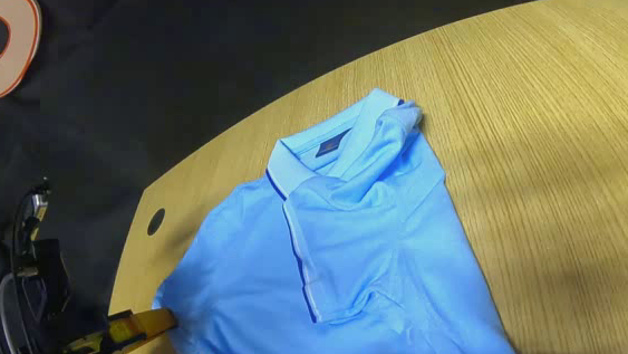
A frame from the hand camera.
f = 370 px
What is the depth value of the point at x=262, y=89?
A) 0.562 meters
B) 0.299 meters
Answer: A
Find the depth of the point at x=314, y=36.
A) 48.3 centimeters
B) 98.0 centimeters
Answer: A
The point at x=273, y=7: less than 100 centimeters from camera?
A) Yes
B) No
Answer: A
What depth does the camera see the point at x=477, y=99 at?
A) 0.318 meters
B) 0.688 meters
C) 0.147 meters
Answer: A
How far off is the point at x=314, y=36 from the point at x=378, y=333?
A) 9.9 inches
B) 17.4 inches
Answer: B
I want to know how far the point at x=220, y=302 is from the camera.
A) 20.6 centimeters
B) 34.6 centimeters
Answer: B
